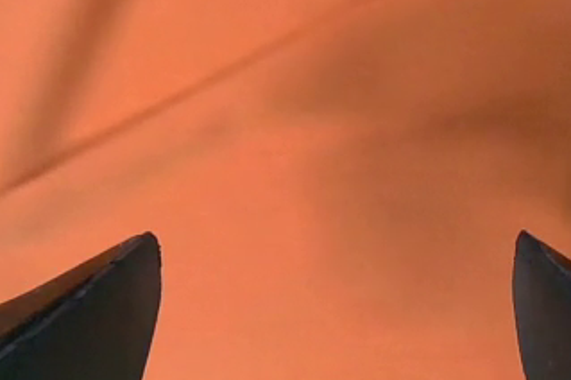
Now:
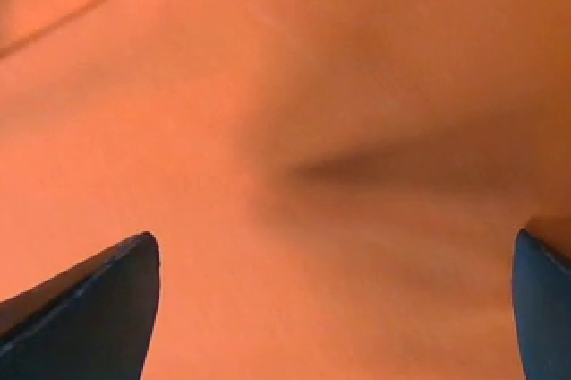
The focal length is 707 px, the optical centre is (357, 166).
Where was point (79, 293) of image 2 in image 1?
on the gripper
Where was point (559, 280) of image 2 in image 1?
on the gripper
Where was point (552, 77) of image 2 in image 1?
out of view
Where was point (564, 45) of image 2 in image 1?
out of view
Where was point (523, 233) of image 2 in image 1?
on the gripper
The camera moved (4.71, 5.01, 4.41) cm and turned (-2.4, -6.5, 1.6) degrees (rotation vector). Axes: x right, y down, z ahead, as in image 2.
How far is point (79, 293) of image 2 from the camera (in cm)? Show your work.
Match in image 1: it moves with the camera, so can't triangulate
Depth ≈ 10.9 cm
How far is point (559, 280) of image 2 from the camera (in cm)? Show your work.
Match in image 1: it moves with the camera, so can't triangulate
Depth ≈ 11.6 cm
